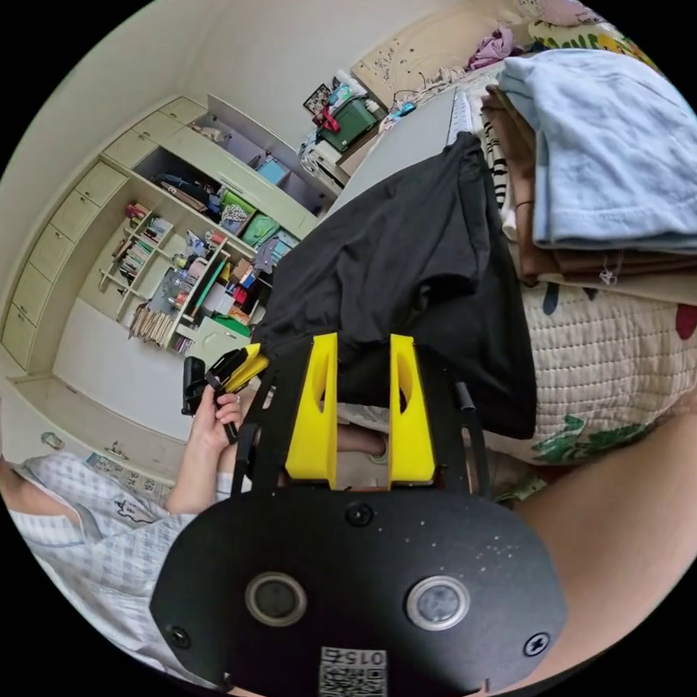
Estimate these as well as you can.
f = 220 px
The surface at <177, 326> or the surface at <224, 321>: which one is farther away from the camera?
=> the surface at <224, 321>
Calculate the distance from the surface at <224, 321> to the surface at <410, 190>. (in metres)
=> 2.25 m
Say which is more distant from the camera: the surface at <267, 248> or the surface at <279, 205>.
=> the surface at <279, 205>
